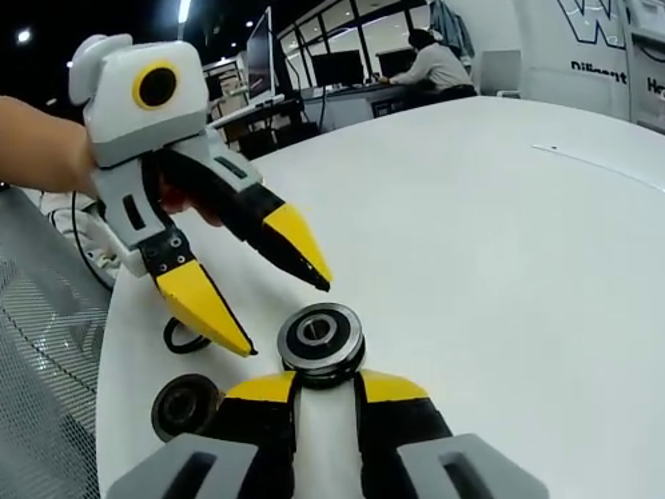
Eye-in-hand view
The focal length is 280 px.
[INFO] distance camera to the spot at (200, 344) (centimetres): 16.0
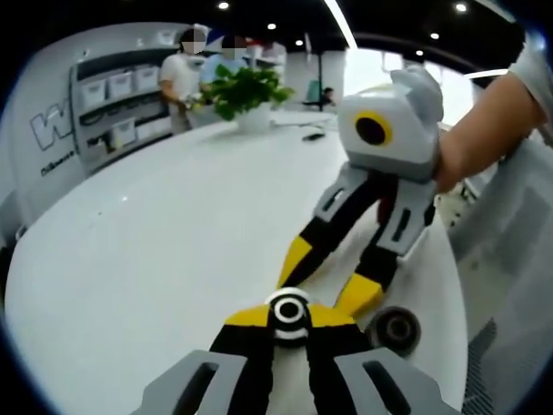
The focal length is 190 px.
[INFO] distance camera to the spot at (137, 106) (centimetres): 178.0
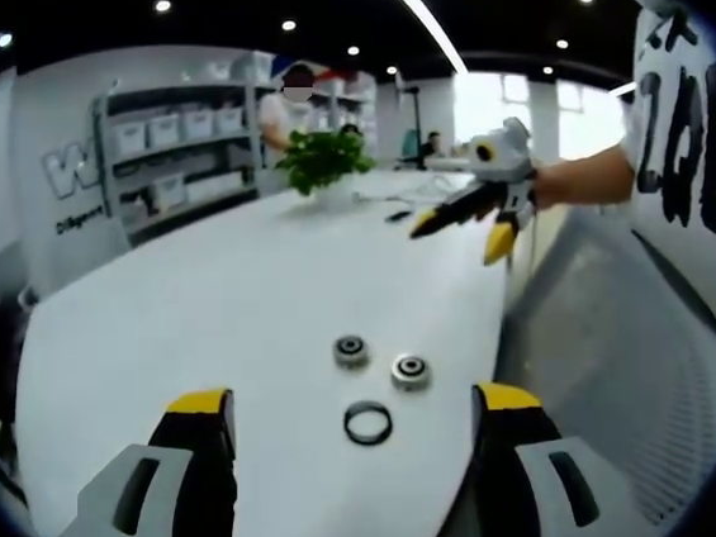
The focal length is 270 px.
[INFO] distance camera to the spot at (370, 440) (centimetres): 20.9
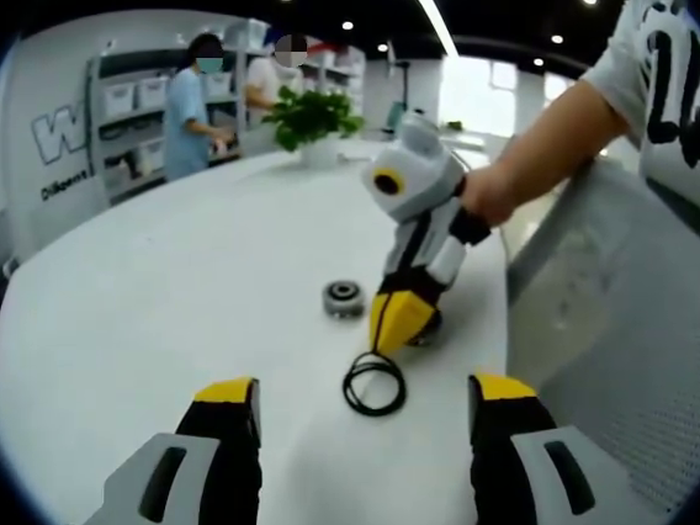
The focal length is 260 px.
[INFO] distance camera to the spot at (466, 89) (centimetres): 390.2
